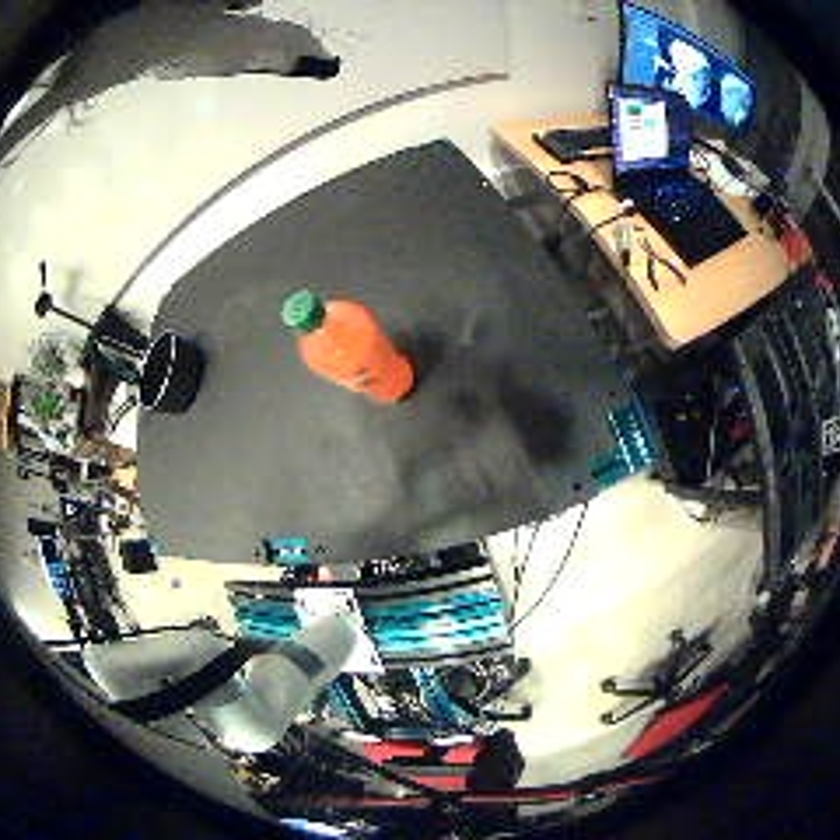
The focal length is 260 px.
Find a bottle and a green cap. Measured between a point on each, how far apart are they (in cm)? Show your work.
Bottle: at (348, 348), depth ~ 21.8 cm
Green cap: at (302, 309), depth ~ 18.5 cm
Difference in the image plane ~ 3.9 cm
Depth difference = 21.8 - 18.5 = 3.3 cm
Total distance = sqrt(difference in the image plane**2 + depth difference**2) = sqrt(3.9**2 + 3.3**2) = 5.1 cm
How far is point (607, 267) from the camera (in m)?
1.15
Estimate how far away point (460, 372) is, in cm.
36.5
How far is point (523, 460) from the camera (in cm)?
30.4
